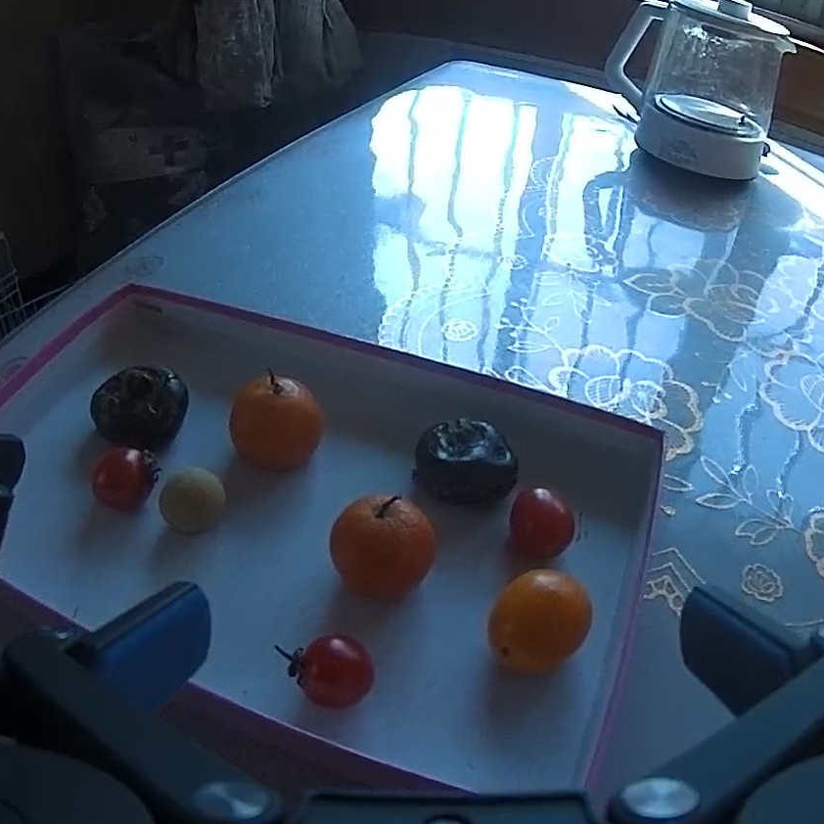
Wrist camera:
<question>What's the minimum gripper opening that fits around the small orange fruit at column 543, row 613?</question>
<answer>39 millimetres</answer>
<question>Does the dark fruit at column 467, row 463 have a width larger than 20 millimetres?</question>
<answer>yes</answer>
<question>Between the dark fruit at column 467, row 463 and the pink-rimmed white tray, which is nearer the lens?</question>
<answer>the pink-rimmed white tray</answer>
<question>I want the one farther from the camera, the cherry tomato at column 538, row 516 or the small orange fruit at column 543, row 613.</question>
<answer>the cherry tomato</answer>
